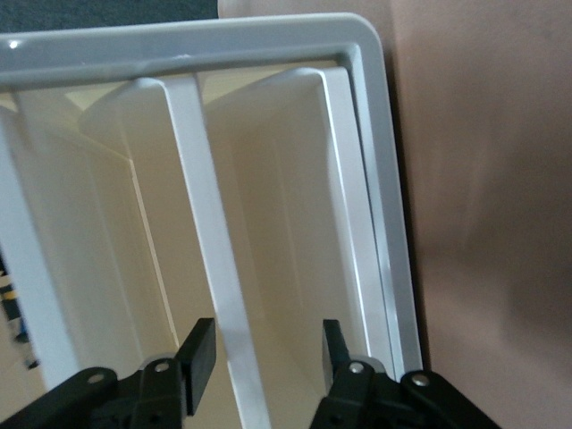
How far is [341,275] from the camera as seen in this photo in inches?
7.35

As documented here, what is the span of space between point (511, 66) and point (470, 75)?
0.051 feet

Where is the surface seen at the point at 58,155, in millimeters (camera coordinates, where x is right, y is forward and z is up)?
(-104, 156, 29)

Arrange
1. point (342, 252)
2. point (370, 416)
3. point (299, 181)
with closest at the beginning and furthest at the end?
point (370, 416) → point (342, 252) → point (299, 181)

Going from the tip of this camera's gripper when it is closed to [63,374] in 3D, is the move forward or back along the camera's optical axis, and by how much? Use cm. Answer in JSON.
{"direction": "back", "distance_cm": 3.8}

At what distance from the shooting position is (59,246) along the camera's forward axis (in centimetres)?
13.5

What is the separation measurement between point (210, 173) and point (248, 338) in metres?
0.066

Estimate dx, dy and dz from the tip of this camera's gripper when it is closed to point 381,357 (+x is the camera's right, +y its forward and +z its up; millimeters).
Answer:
(57, 10, -8)

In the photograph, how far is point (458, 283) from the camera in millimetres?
145

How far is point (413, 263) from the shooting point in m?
0.172

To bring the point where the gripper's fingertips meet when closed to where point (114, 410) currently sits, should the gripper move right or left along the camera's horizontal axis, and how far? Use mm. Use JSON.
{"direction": "left", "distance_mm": 42}

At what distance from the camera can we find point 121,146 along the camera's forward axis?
0.874ft

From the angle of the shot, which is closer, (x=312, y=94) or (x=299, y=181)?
(x=312, y=94)

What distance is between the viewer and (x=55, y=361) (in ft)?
0.409

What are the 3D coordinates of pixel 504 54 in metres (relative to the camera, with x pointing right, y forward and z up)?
(0.066, 0.105, 0.050)

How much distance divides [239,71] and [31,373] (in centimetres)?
19.4

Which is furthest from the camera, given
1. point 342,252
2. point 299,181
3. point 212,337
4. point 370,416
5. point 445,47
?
point 299,181

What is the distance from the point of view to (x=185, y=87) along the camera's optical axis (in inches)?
5.00

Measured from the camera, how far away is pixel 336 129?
0.158 metres

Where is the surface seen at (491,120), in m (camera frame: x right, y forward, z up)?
(0.067, 0.114, 0.033)

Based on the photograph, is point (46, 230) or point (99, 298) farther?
point (99, 298)

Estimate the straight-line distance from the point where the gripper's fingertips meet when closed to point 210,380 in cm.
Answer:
13.0

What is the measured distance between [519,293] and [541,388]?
0.033 meters

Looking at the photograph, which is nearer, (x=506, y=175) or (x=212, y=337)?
(x=506, y=175)

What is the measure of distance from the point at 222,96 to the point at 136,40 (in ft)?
0.191

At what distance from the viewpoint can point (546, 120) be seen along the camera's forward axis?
97 mm

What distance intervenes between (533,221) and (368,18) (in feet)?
0.390
